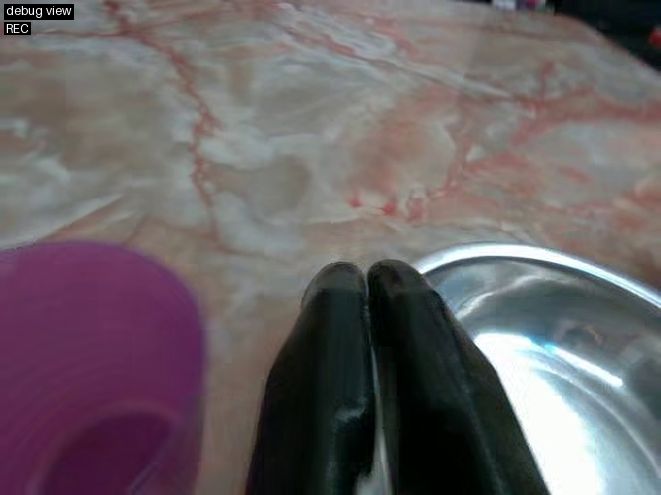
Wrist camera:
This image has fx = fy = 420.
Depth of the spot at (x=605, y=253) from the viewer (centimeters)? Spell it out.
twenty-seven centimetres
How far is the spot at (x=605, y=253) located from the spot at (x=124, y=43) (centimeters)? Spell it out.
forty-five centimetres
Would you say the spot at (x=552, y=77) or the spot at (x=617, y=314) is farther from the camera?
the spot at (x=552, y=77)
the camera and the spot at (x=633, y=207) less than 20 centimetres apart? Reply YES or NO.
NO
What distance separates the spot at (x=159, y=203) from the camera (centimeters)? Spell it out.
twenty-five centimetres
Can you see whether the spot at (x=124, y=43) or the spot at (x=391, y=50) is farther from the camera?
the spot at (x=391, y=50)
